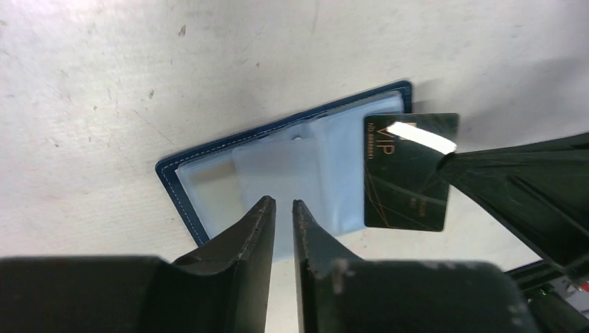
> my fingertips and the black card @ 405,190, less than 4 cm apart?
no
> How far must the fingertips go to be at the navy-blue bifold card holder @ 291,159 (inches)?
about 1.7 in
